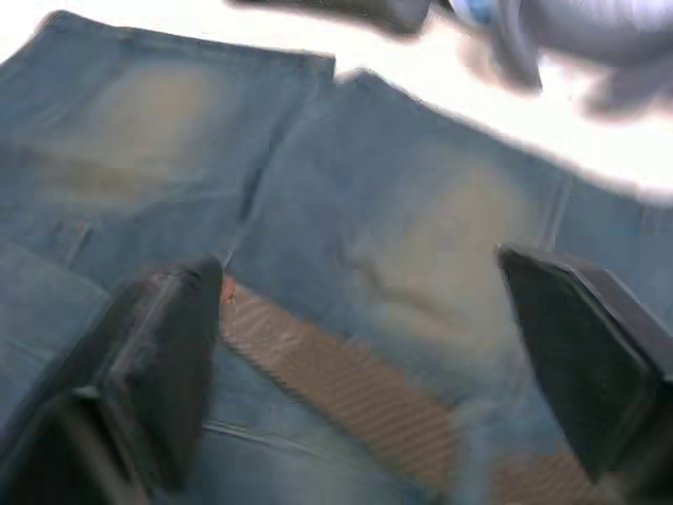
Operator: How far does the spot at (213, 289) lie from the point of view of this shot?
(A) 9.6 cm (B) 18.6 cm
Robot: (A) 9.6 cm
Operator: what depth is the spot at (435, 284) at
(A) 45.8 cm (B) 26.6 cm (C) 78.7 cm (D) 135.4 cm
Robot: (B) 26.6 cm
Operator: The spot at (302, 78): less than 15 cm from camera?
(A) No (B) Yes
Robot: (A) No
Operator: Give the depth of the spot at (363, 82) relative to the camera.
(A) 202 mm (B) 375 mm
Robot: (B) 375 mm
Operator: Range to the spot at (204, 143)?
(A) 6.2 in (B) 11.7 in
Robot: (B) 11.7 in
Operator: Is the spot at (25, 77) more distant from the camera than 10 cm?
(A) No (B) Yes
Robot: (B) Yes
